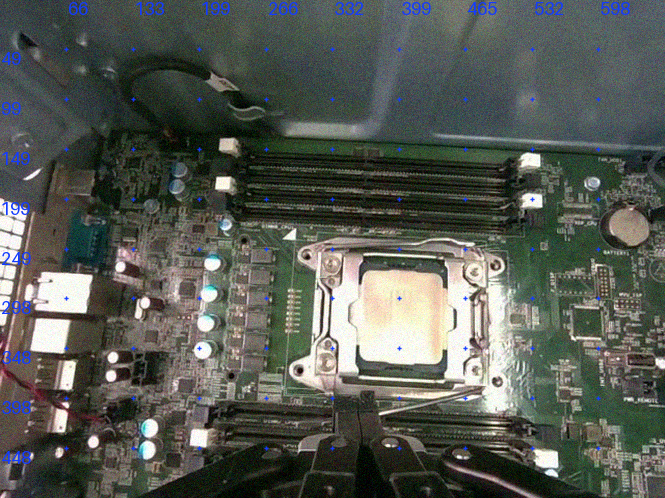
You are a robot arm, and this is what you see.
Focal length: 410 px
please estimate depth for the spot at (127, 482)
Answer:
About 18.6 centimeters.
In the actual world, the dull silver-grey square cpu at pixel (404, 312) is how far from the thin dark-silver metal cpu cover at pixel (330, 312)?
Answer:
About 3.5 centimeters.
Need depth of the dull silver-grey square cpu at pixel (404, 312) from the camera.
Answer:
About 19.3 centimeters.
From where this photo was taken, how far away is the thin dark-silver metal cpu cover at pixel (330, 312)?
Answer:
About 19.6 centimeters.
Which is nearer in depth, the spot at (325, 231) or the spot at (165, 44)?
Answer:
The spot at (165, 44).
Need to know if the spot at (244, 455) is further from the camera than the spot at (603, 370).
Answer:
No.
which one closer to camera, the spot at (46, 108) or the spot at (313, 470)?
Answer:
The spot at (313, 470).
